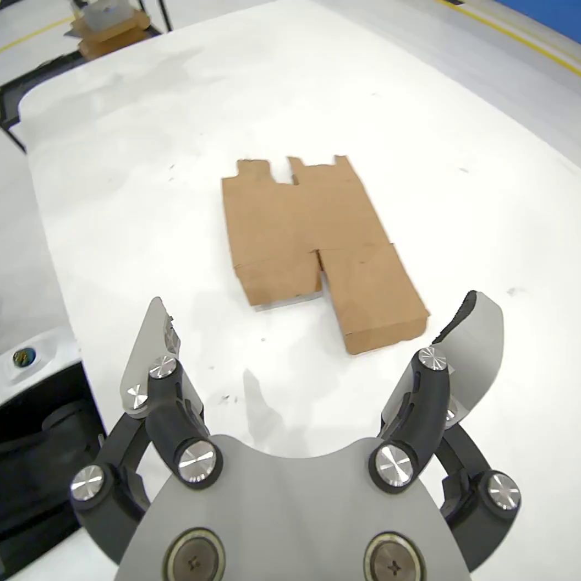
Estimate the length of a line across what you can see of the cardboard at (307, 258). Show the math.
Physical size ≈ 15.4 cm
Edge pixels: (244, 291), (379, 221)
Apparent size = √((379 − 244)² + (291 − 221)²) = 152 px
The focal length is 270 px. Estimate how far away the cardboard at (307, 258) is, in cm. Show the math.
Depth = focal length × physical size / apparent size = 270 × 15.4 / 152 = 27.4 cm
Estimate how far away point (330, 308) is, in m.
0.26
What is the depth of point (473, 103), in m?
0.40
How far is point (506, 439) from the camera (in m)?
0.20
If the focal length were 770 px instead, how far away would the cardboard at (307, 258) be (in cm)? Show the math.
Depth = focal length × physical size / apparent size = 770 × 15.4 / 152 = 78.0 cm
